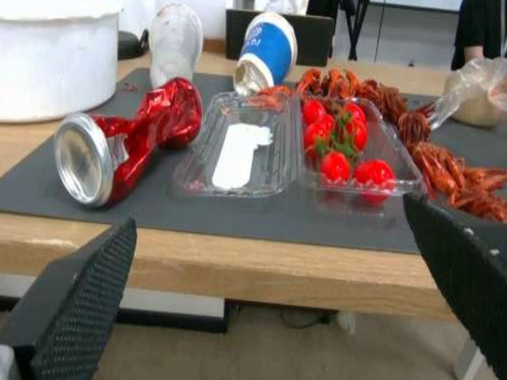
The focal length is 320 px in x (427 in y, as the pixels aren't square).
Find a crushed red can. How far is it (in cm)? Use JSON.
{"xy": [102, 152], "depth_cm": 23.7}
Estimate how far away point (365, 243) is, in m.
0.24
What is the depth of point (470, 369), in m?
1.03
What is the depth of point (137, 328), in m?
1.16
